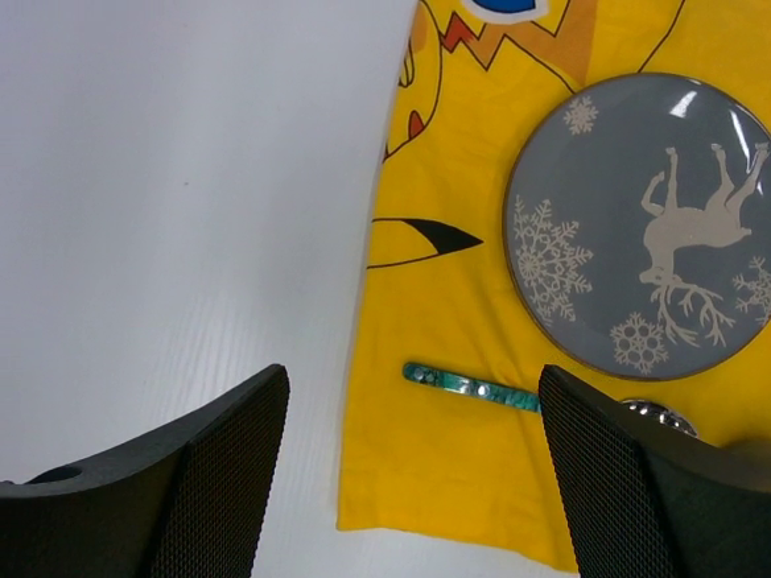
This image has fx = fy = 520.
1. Which border of the frame, left or right, lies nearest the plate at pixel <652, 205>?
(A) left
(B) right
(B) right
2. Which half of the photo should I crop off to remove the plate at pixel <652, 205>, right or left?
(A) right
(B) left
(A) right
